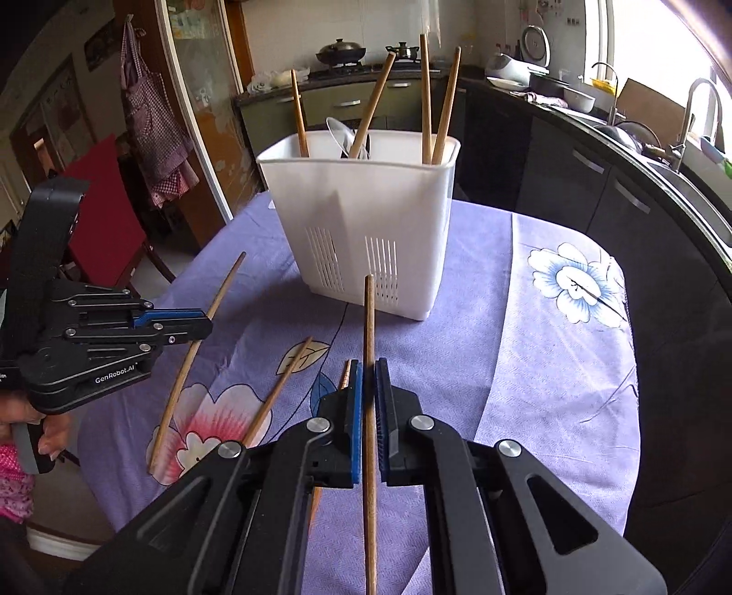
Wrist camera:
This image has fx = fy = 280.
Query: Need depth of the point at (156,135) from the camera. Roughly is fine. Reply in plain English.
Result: 81 cm or so.
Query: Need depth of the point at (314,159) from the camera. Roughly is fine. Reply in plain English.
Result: 17 cm or so.
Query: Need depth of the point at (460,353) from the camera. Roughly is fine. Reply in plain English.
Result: 24 cm or so.
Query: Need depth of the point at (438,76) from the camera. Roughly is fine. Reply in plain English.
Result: 125 cm or so.
